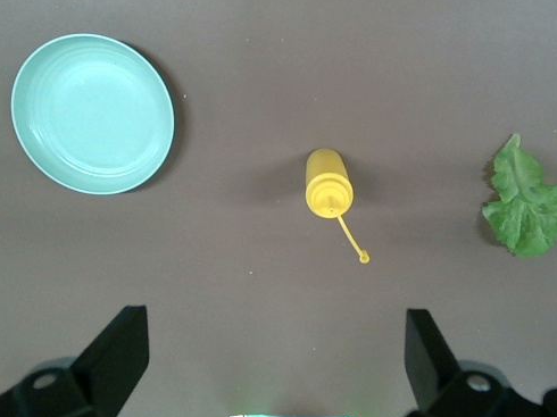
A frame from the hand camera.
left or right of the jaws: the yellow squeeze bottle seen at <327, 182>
I'd say right.
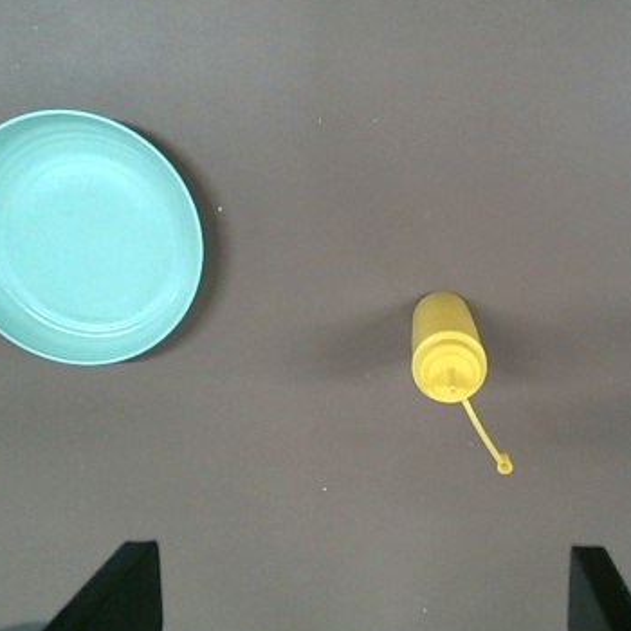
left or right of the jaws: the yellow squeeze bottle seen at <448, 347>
I'd say right.
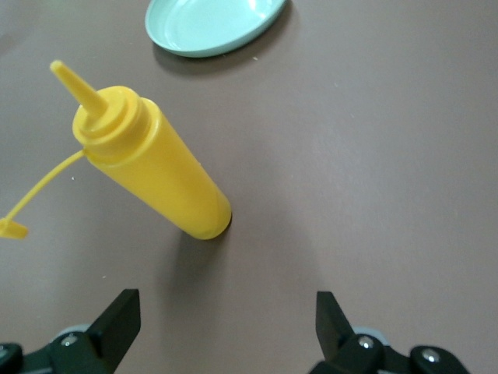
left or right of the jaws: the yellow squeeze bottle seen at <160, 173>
I'd say left.
